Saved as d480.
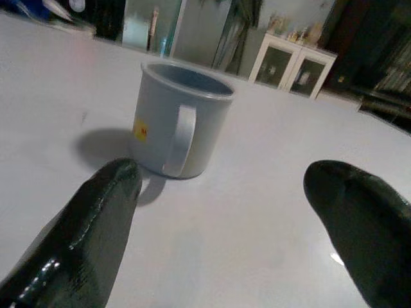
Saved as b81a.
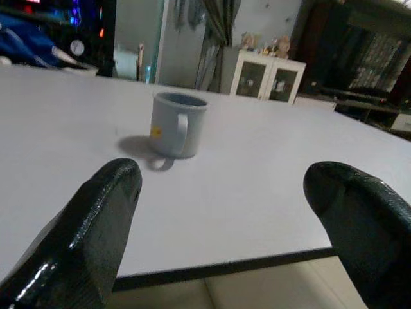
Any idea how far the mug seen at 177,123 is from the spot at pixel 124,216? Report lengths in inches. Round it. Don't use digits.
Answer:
Ten inches
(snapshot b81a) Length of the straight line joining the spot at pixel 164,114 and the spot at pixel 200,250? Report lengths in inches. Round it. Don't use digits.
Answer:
Seven inches
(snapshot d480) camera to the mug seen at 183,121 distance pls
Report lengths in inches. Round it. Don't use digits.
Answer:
Seven inches
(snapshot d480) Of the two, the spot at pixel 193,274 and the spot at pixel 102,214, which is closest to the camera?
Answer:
The spot at pixel 102,214
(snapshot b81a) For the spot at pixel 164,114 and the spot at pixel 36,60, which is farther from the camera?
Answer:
The spot at pixel 36,60
